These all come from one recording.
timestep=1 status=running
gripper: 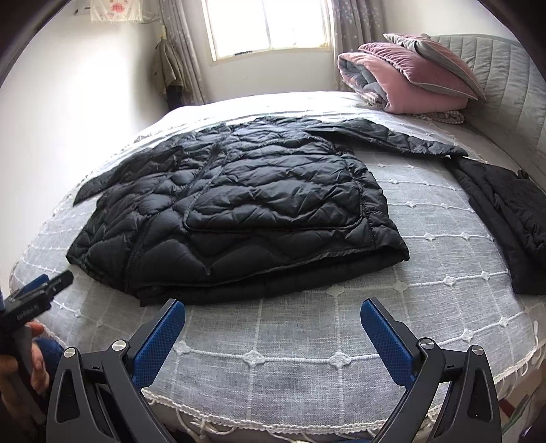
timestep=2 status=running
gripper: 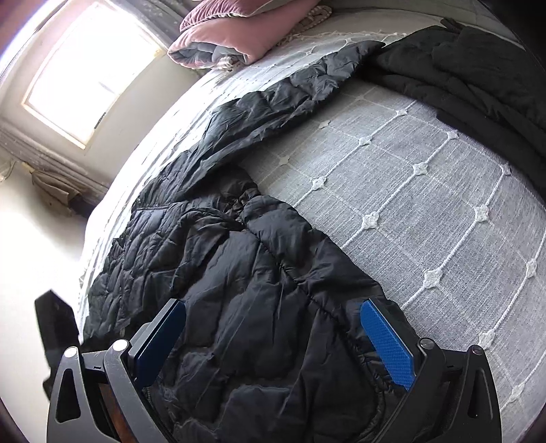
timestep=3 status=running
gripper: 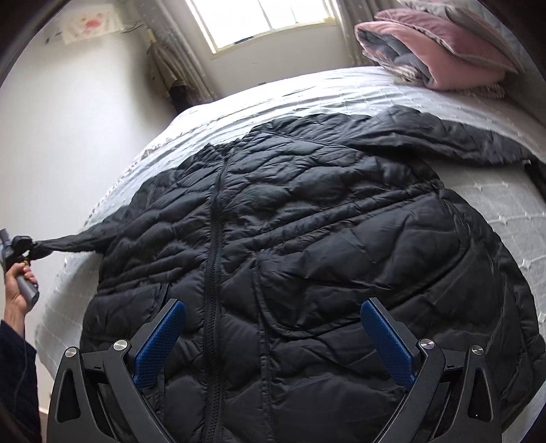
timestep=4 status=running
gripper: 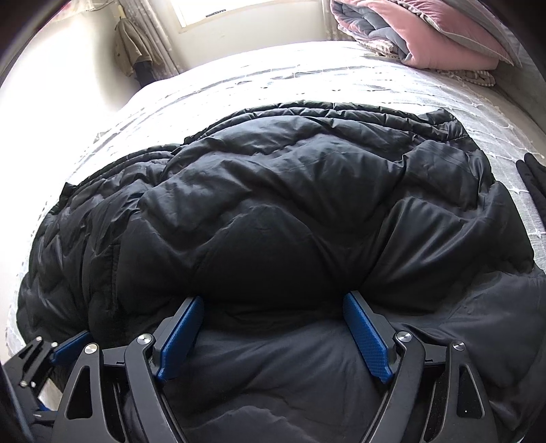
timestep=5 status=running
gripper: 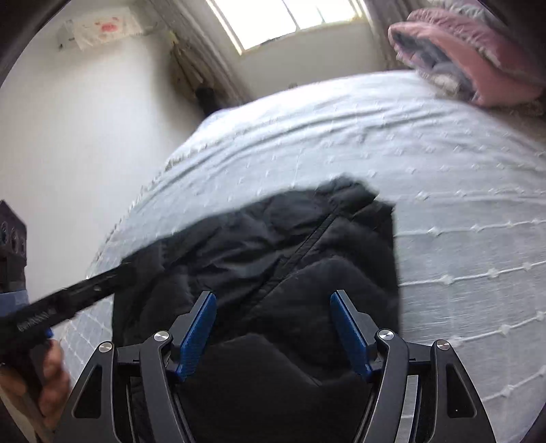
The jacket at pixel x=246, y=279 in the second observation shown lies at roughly 6 inches from the camera.
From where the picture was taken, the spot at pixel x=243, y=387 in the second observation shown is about 5 inches away.
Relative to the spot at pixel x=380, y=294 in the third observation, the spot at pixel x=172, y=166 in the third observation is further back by 17 inches.
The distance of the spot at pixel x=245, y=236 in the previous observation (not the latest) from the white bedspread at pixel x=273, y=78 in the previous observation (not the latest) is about 19 inches.
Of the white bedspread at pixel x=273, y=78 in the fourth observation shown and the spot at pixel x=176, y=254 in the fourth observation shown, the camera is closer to the spot at pixel x=176, y=254 in the fourth observation shown.
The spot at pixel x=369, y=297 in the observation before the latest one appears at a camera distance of 4 inches.
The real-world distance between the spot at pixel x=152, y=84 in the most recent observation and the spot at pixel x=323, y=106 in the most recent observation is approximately 74 inches.
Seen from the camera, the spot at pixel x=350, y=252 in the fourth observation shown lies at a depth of 4 inches.
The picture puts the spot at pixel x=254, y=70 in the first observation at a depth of 77 inches.
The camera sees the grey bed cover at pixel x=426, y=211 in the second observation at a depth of 6 inches.
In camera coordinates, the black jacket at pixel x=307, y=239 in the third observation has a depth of 8 inches.
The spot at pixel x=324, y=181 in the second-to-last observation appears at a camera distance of 5 inches.
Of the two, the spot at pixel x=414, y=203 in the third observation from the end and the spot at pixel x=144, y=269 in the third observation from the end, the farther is the spot at pixel x=144, y=269 in the third observation from the end.
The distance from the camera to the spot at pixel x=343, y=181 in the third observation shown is 9 inches.
